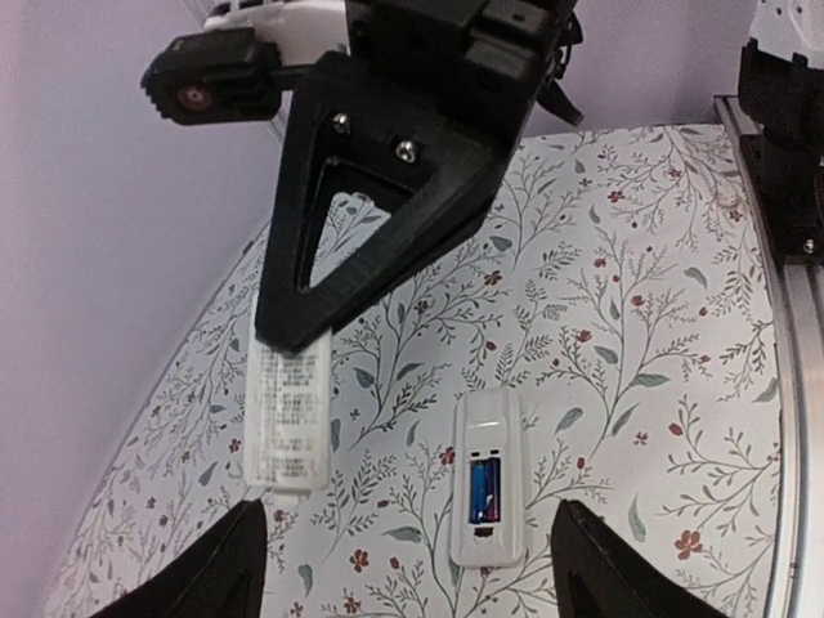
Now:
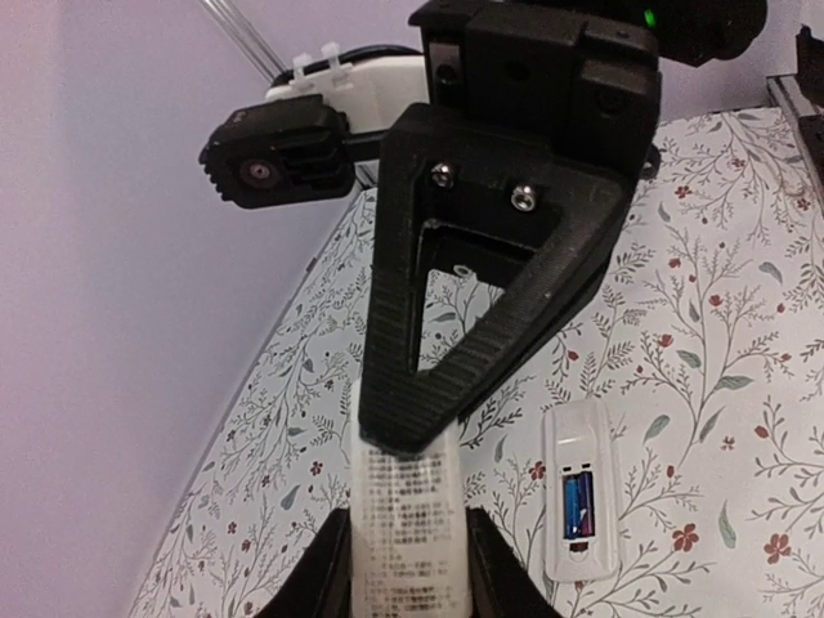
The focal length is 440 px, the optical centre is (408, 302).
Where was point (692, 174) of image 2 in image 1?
[627, 180]
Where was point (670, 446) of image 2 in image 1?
[581, 438]
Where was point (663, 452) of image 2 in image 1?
[574, 444]
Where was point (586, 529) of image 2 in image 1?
[492, 515]
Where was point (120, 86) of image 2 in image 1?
[78, 53]
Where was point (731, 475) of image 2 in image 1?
[643, 470]
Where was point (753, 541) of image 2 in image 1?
[664, 536]
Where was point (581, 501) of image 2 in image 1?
[488, 487]
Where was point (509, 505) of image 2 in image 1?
[418, 488]
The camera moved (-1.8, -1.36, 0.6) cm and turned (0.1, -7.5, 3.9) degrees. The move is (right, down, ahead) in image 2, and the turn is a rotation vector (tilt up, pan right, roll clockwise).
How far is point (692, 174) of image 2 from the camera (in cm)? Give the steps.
Match in image 1: (627, 180)
Lens distortion: too large to triangulate
Depth ≈ 38.8 cm
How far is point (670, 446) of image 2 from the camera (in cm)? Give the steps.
Match in image 1: (581, 438)
Lens distortion: too large to triangulate
Depth ≈ 25.7 cm
